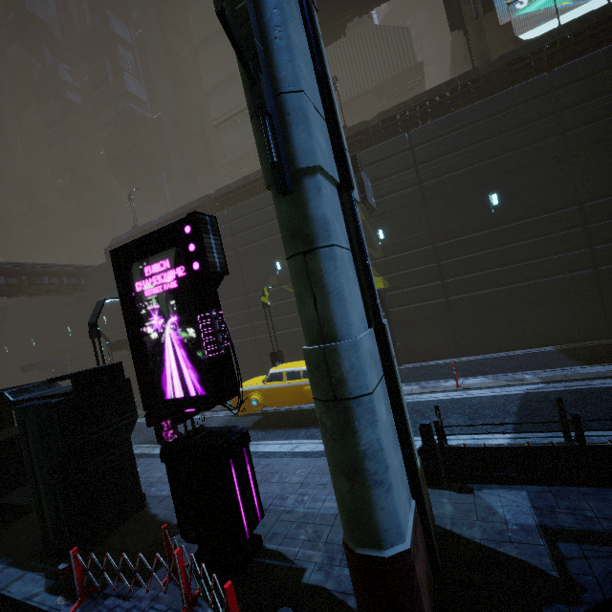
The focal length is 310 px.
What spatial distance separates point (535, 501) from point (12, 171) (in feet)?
276

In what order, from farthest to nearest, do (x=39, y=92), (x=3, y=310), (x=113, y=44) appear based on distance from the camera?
(x=39, y=92)
(x=113, y=44)
(x=3, y=310)

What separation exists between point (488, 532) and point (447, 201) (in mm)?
14467

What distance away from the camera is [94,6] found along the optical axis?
45125mm

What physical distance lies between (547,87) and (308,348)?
17.5m

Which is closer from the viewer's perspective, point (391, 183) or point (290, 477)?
point (290, 477)

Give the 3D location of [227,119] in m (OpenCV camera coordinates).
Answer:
(-9.82, -23.27, 38.09)

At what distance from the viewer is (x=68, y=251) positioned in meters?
51.9

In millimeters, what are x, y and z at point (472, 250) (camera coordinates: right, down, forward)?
(8180, -2742, 15000)

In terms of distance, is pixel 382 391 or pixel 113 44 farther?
pixel 113 44

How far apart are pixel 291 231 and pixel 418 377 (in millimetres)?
12253

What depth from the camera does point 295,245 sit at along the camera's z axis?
366 centimetres

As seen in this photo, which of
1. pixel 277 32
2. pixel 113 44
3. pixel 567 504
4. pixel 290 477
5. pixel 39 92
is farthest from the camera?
pixel 39 92

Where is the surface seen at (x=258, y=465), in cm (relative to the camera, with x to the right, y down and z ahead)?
(-138, 464, 891)

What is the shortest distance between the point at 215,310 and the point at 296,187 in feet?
8.98

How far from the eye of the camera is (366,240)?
17.2 m

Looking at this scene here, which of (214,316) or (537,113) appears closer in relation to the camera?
(214,316)

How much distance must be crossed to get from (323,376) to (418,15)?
87.0 metres

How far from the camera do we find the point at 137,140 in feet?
130

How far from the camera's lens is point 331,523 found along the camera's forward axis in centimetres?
587

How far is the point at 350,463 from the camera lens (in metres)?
3.53

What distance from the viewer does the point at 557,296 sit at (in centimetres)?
1398

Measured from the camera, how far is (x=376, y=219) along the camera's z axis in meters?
17.0
